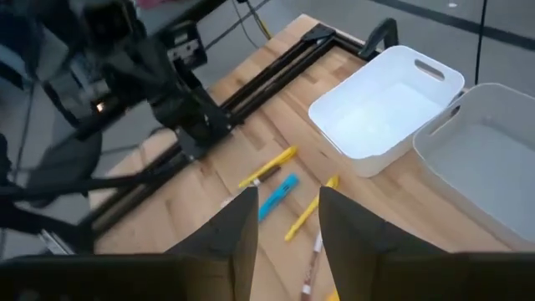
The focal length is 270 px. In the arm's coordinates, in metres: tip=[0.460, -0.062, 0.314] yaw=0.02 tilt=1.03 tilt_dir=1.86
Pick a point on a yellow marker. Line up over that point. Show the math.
Yellow marker: at (307, 212)
Spot straight below the gripper: (376, 297)
Gap right in the image ≈ -0.078 m
Gap up in the image ≈ 0.127 m
Image right, in the arm's axes = (cos(yaw), sin(yaw)) = (cos(0.02), sin(0.02)) = (1.000, 0.020)
Image up, in the arm's axes = (-sin(yaw), cos(yaw)) = (-0.020, 1.000)
Move = gap right × image right + gap up × image up = -0.078 × (1.000, 0.020) + 0.127 × (-0.020, 1.000) = (-0.081, 0.125) m
Target = tip + move = (0.460, -0.062) + (-0.081, 0.125) = (0.379, 0.063) m
Distance to move = √((-0.081)² + 0.125²) = 0.149 m
Already lined up (within 0.02 m)? 0.149 ≥ 0.02, so no
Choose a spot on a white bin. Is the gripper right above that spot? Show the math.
White bin: at (369, 114)
Spot straight below the gripper: (376, 297)
Gap right in the image ≈ 0.053 m (measured in the arm's xy plane; from this camera angle, the point appears left of the landing spot)
Gap up in the image ≈ 0.292 m
Image right, in the arm's axes = (cos(yaw), sin(yaw)) = (cos(0.02), sin(0.02)) = (1.000, 0.020)
Image up, in the arm's axes = (-sin(yaw), cos(yaw)) = (-0.020, 1.000)
Move = gap right × image right + gap up × image up = 0.053 × (1.000, 0.020) + 0.292 × (-0.020, 1.000) = (0.047, 0.293) m
Target = tip + move = (0.460, -0.062) + (0.047, 0.293) = (0.507, 0.231) m
Distance to move = √(0.047² + 0.293²) = 0.297 m
Lined up (within 0.02 m)? 0.297 ≥ 0.02, so no
